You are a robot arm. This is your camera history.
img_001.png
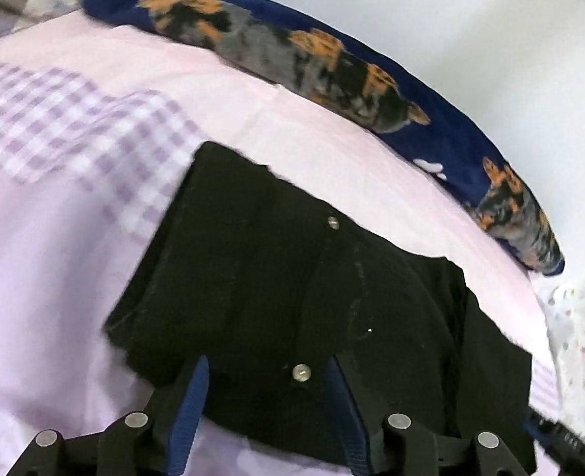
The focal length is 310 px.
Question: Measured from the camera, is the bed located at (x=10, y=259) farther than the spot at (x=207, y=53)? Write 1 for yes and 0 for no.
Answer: 0

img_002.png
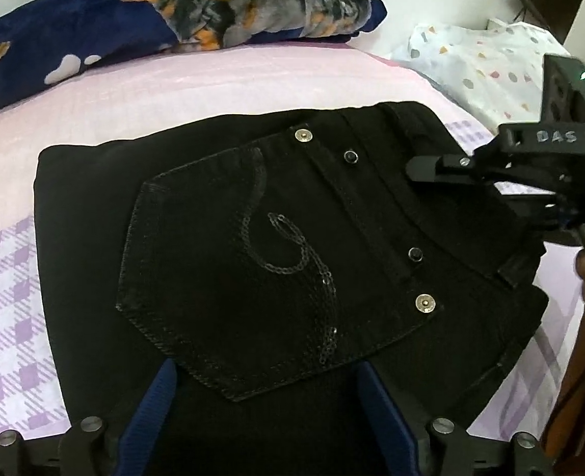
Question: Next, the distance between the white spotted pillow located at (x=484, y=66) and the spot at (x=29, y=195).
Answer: About 985 mm

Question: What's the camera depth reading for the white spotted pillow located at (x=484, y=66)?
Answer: About 657 mm

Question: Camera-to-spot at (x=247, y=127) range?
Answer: About 185 mm

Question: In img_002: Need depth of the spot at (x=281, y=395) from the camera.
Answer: About 109 mm

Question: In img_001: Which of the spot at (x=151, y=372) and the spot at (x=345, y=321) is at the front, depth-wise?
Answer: The spot at (x=151, y=372)

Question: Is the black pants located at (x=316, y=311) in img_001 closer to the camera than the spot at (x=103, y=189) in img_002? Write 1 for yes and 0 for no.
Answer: 0

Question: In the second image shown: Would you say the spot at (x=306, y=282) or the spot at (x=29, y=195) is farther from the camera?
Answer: The spot at (x=29, y=195)

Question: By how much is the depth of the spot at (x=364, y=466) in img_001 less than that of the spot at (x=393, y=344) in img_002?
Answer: 65 mm

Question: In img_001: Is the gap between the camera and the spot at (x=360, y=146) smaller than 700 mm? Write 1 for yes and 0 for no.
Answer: 1

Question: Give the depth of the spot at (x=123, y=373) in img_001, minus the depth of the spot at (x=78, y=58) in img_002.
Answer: -118 mm

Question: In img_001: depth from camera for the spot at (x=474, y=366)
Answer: About 278 mm

